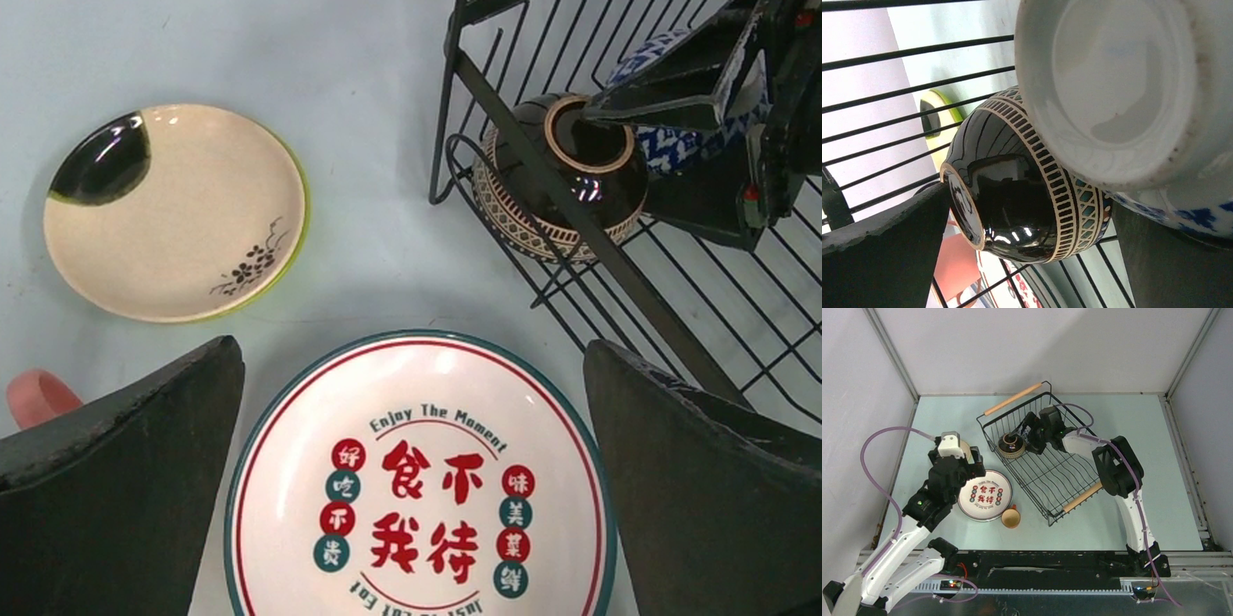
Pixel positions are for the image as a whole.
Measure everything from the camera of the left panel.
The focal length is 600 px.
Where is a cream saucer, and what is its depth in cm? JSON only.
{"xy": [176, 211], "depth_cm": 37.9}
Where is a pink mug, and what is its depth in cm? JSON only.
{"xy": [39, 397], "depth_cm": 25.6}
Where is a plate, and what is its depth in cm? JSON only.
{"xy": [422, 505], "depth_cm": 32.2}
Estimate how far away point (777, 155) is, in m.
0.296
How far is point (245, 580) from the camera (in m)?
0.286
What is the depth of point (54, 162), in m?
0.392
